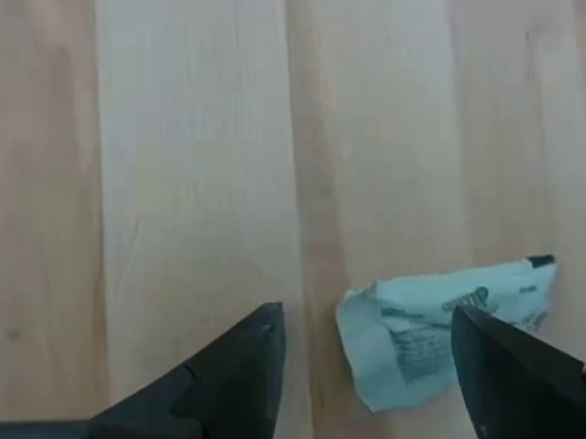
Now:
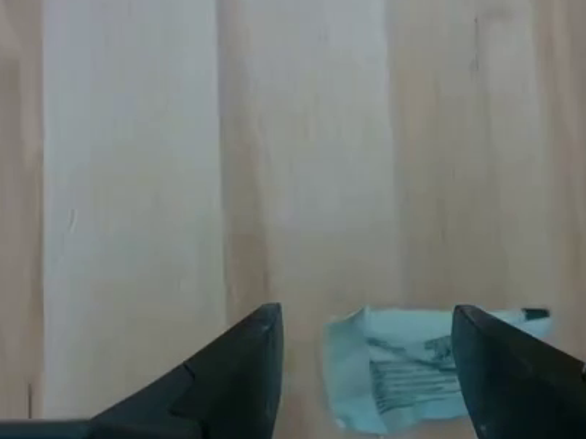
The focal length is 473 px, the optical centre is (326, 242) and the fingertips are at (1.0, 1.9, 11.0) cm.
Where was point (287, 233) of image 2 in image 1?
[359, 229]
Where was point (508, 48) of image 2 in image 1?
[555, 59]
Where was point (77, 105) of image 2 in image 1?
[138, 104]
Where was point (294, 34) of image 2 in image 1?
[365, 36]
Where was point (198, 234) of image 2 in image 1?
[272, 232]
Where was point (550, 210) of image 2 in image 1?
out of view
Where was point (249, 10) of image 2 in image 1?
[319, 11]
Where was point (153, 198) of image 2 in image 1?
[223, 198]
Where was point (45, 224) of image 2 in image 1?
[106, 229]
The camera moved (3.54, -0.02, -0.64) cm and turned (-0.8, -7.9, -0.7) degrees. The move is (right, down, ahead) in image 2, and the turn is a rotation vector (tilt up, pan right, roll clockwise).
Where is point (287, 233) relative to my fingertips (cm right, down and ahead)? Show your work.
Same point in image 1: (359, 229)
Lens distortion: small
Corrected for the turn = (359, 229) rotated by (0.8, 7.9, 0.7) degrees = (426, 223)
Disparity in x = 426 - 287 = 139 px
Pixels from centre = 426 - 326 = 100 px
Depth = (focal length · move right - pixels from centre · move ahead) / disparity = (473 · 3.54 - 100 · (-0.64)) / 139 = (1674.42 - (-64)) / 139 = 1738.42 / 139 = 12.5 cm
Right of the camera = (x - centre x) · depth / focal length = (287 - 326) · 12.5 / 473 = -1.0 cm
Down from the camera = (y - centre y) · depth / focal length = (233 - 242) · 12.5 / 473 = -0.2 cm
From the fingertips = (right, down, depth) - fingertips = (-1.0, -0.2, 12.5) - (1.0, 1.9, 11.0) = (-2.0, -2.1, 1.5) cm
Between the fingers? no
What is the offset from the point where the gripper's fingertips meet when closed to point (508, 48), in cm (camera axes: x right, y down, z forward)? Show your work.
Same point in image 1: (555, 59)
Lens distortion: small
Corrected for the turn = (555, 59) rotated by (0.8, 7.9, 0.7) degrees = (646, 39)
Disparity in x = 646 - 508 = 138 px
Pixels from centre = 646 - 326 = 320 px
Depth = (focal length · move right - pixels from centre · move ahead) / disparity = (473 · 3.54 - 320 · (-0.64)) / 138 = (1674.42 - (-204.8)) / 138 = 1879.22 / 138 = 13.6 cm
Right of the camera = (x - centre x) · depth / focal length = (508 - 326) · 13.6 / 473 = 5.2 cm
Down from the camera = (y - centre y) · depth / focal length = (48 - 242) · 13.6 / 473 = -5.6 cm
From the fingertips = (right, down, depth) - fingertips = (5.2, -5.6, 13.6) - (1.0, 1.9, 11.0) = (4.2, -7.5, 2.6) cm
Between the fingers? no
